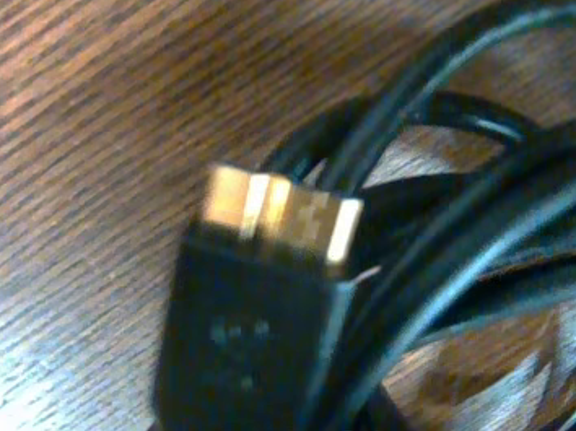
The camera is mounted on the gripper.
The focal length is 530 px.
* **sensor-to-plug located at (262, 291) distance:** 61 millimetres.
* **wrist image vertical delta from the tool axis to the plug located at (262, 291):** Up: 38 millimetres.
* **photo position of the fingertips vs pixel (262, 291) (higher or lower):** Lower.
